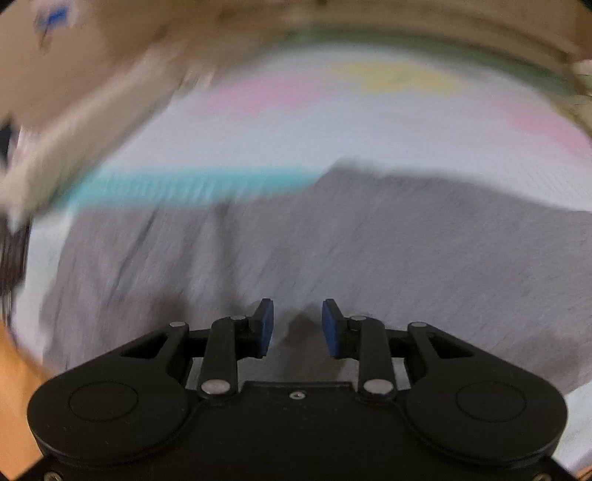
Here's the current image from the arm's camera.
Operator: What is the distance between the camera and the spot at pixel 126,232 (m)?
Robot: roughly 0.230 m
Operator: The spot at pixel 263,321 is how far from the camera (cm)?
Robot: roughly 10.7 cm
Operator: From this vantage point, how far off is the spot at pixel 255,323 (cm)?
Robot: roughly 10.3 cm
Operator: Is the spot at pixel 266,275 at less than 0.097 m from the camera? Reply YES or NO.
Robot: NO
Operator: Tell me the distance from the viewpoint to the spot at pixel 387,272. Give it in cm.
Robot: roughly 21.0 cm
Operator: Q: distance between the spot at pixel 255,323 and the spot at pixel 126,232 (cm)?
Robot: roughly 20.2 cm
